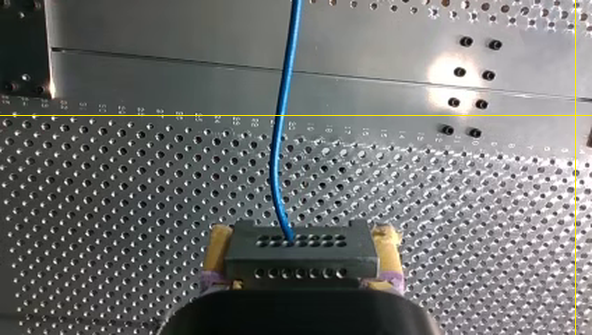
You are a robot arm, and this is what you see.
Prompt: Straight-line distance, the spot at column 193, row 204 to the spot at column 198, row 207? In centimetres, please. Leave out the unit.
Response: 0.9

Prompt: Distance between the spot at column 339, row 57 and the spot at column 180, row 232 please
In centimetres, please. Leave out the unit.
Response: 26.2

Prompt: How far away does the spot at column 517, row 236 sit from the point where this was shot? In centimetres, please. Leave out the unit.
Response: 49.2

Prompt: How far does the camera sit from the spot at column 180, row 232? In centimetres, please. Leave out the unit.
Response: 48.3

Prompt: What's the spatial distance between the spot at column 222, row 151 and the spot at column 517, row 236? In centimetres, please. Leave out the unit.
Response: 35.3

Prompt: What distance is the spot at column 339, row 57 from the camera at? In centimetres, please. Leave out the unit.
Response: 42.9

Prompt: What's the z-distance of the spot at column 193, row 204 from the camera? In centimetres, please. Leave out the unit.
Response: 47.3

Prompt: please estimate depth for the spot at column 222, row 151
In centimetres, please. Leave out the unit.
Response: 45.7

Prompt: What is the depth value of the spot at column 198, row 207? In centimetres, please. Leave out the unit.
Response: 47.9

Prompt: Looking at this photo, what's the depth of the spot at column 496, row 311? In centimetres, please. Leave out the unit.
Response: 52.2

